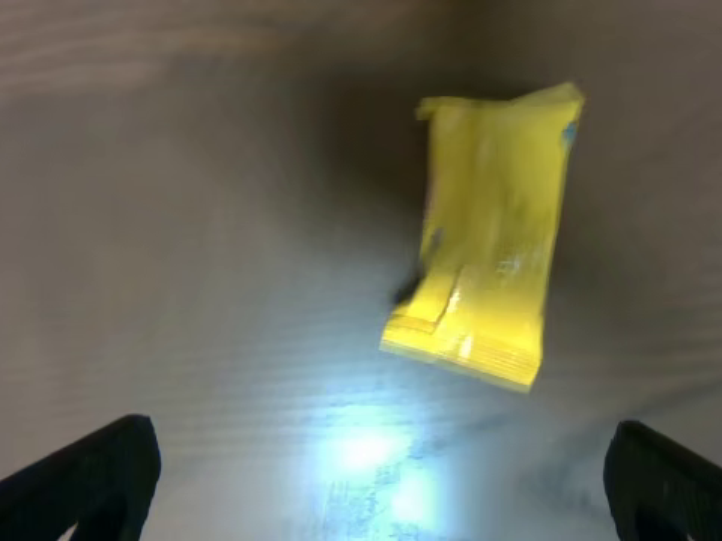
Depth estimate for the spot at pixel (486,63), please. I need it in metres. 0.209 m, roughly.
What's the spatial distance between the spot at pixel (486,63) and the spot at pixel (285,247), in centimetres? Looks like 11.9 cm.
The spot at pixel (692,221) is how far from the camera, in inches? Roughly 8.0 in.
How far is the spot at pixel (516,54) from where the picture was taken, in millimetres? Somewhere near 208 mm.
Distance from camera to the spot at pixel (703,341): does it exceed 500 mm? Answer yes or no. No.
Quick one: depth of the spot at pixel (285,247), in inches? 8.7 in from the camera.
